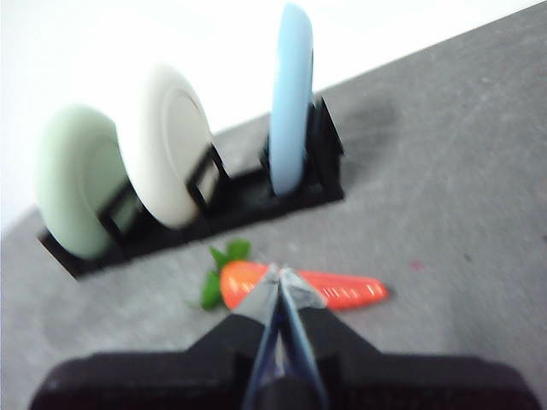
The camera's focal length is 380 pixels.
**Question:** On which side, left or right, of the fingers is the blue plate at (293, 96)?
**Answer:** right

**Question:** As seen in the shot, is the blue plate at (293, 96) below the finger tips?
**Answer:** no

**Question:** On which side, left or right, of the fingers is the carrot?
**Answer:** right

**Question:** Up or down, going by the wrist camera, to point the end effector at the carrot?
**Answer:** down

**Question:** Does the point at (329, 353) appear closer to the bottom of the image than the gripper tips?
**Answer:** yes

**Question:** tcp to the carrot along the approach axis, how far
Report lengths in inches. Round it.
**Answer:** 5

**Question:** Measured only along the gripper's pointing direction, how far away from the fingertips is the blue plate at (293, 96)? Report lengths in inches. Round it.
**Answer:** 10

